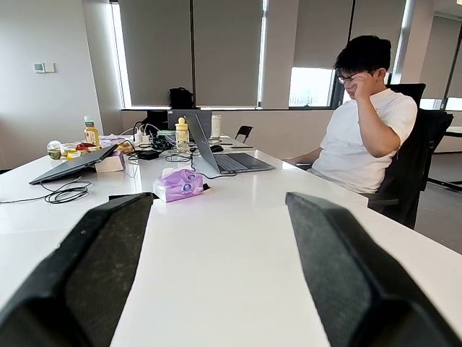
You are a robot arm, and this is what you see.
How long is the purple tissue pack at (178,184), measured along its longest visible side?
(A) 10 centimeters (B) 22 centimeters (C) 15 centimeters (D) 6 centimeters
(C) 15 centimeters

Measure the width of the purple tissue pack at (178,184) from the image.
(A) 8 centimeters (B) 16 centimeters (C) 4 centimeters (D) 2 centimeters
(A) 8 centimeters

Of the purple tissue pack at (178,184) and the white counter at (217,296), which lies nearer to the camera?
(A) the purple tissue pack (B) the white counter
(B) the white counter

